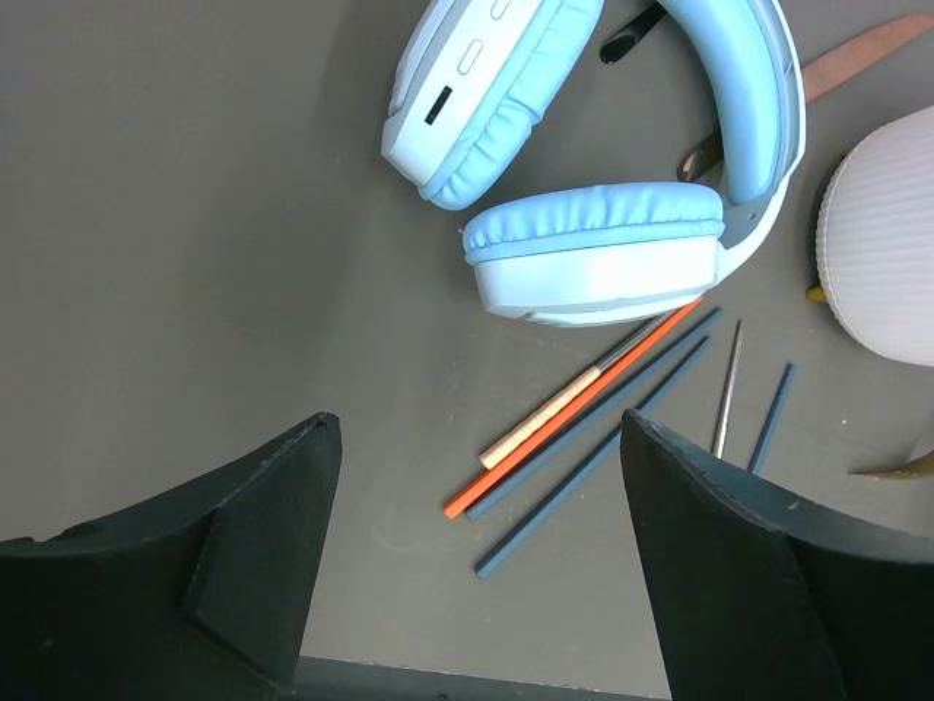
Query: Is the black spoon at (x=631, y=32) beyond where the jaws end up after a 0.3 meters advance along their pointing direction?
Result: No
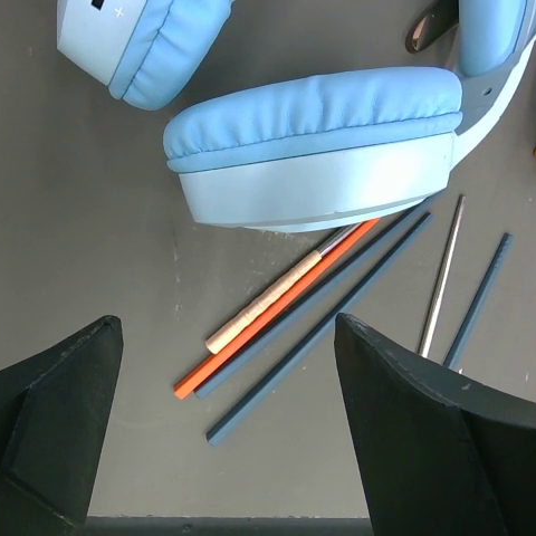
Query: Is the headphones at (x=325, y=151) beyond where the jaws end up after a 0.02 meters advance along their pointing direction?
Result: Yes
